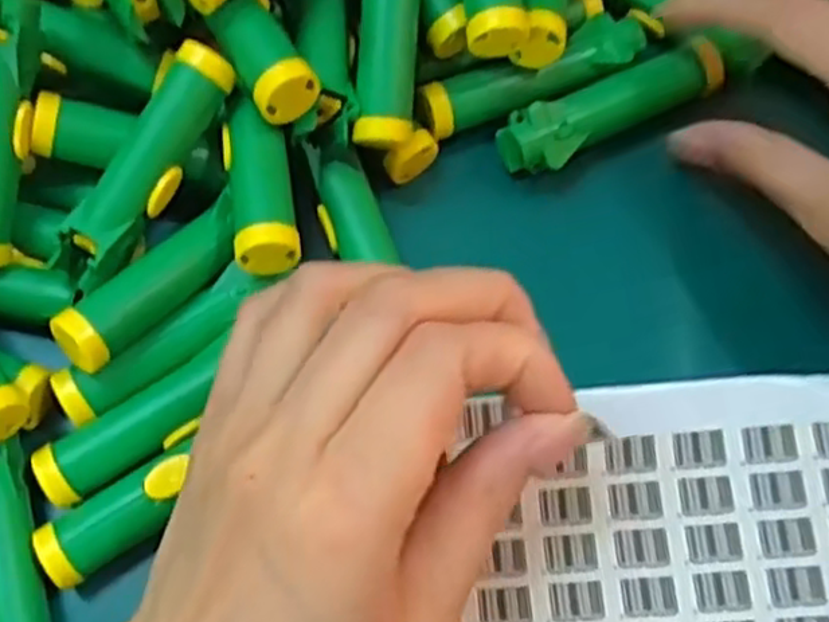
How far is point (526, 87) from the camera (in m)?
0.302
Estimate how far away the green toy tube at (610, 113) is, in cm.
30.3
